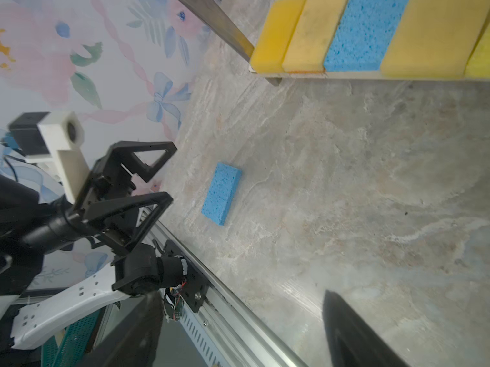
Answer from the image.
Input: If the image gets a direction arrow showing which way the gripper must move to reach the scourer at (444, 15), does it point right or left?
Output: Right.
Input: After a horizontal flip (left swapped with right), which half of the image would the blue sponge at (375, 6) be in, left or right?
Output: Left.
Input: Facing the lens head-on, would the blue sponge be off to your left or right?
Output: Left.
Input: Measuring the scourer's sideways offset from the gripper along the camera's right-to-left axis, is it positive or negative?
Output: Negative.
